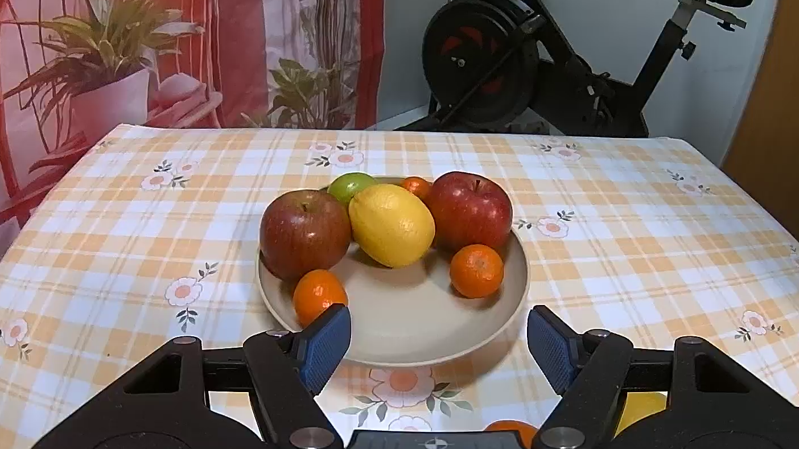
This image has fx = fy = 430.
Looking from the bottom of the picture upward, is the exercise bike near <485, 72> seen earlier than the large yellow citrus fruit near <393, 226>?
no
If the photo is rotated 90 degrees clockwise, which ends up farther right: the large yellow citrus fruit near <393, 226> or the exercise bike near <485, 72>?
the exercise bike
